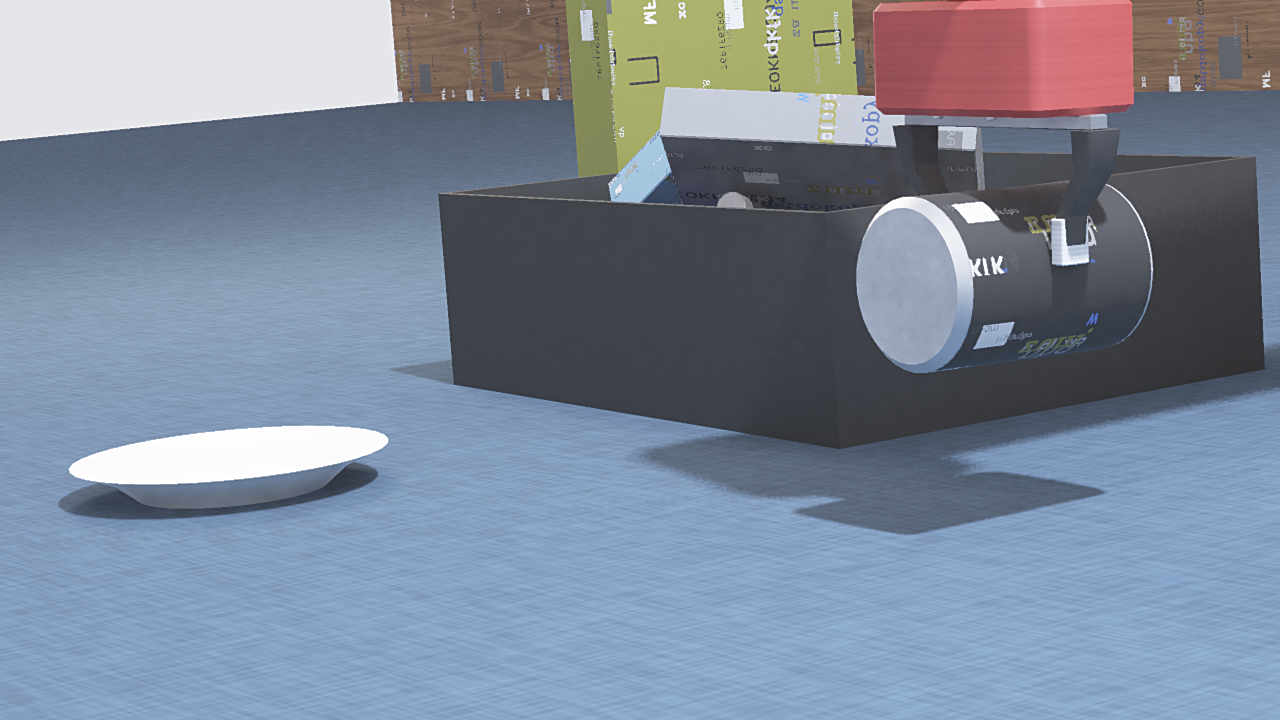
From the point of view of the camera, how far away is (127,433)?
5.402 feet

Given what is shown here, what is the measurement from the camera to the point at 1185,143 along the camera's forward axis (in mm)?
3373

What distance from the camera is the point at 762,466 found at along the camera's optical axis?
4.541 ft

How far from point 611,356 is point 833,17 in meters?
0.48

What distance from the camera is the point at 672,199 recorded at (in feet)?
5.71

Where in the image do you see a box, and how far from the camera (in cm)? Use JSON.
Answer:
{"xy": [799, 150], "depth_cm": 158.2}

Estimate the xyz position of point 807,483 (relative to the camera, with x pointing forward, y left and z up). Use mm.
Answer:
(1330, -80, -59)

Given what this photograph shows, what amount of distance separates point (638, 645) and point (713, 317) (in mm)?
486

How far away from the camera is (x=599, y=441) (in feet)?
4.91

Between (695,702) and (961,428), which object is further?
(961,428)

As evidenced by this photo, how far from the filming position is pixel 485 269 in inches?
66.87

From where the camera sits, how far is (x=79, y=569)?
1.25 meters

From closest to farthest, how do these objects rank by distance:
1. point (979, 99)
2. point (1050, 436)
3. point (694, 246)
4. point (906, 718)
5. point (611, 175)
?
1. point (906, 718)
2. point (979, 99)
3. point (1050, 436)
4. point (694, 246)
5. point (611, 175)

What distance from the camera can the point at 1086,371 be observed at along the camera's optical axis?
4.936ft

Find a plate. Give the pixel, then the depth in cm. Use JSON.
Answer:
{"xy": [229, 463], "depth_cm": 147.4}

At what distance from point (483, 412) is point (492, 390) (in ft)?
0.28

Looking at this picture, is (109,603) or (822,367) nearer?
(109,603)

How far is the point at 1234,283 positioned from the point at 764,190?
0.28m

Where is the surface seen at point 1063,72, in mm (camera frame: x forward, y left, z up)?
(1136, -172, 117)
